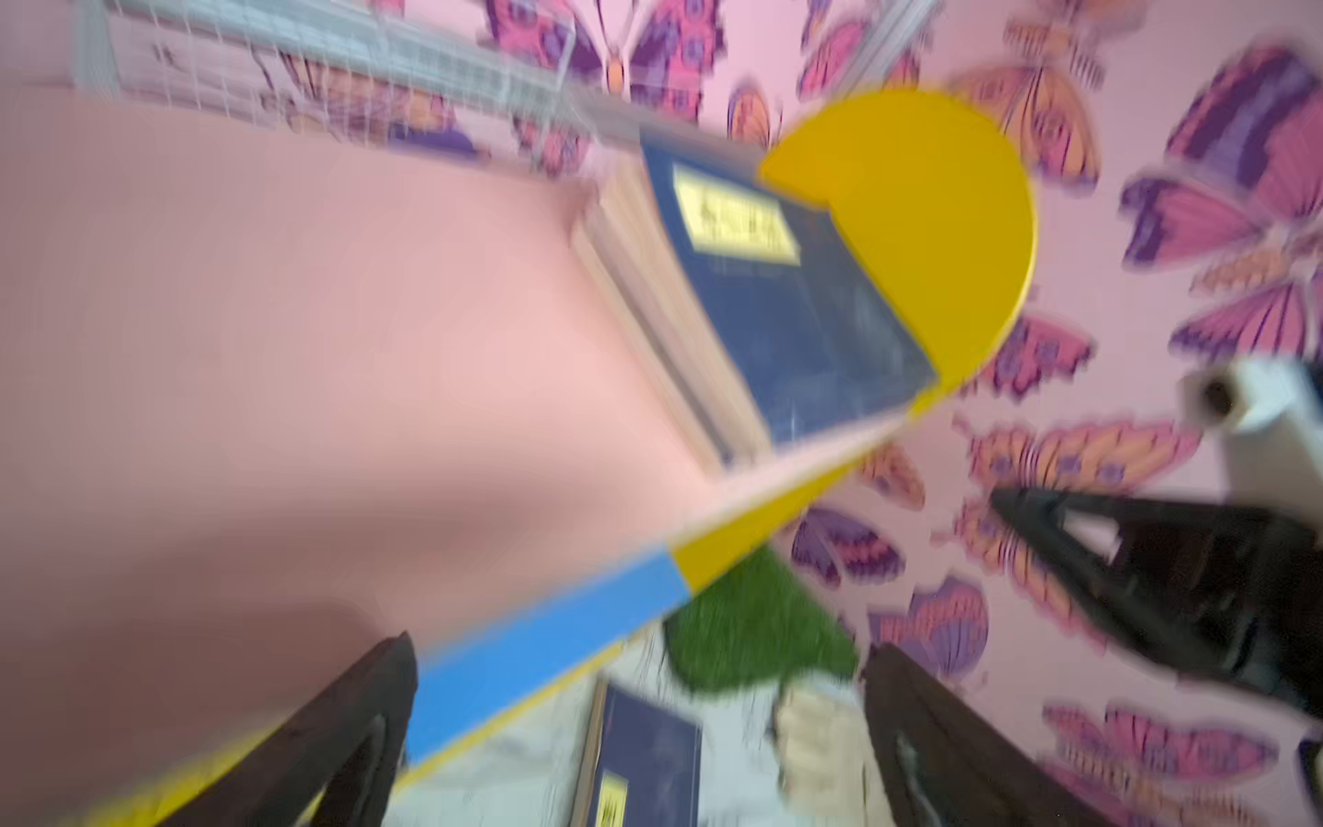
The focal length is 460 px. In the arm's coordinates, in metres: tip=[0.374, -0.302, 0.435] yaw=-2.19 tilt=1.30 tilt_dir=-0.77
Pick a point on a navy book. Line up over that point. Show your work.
Navy book: at (829, 360)
Going straight down, the gripper lands at: (590, 702)
Gap right in the picture ≈ 0.088 m
Gap up in the picture ≈ 0.128 m
Picture right, in the arm's axes = (cos(yaw), sin(yaw)) = (cos(-2.19), sin(-2.19)) = (-0.580, -0.814)
Picture up, in the arm's axes = (-sin(yaw), cos(yaw)) = (0.814, -0.580)
Move = gap right · picture right + gap up · picture up = 0.088 · (-0.580, -0.814) + 0.128 · (0.814, -0.580) = (0.053, -0.146) m
New position = tip + move = (0.374, -0.302) + (0.053, -0.146) = (0.427, -0.448) m
Distance to move = √(0.053² + (-0.146)²) = 0.155 m
Lined up already (within 0.02 m)? 0.155 ≥ 0.02, so no
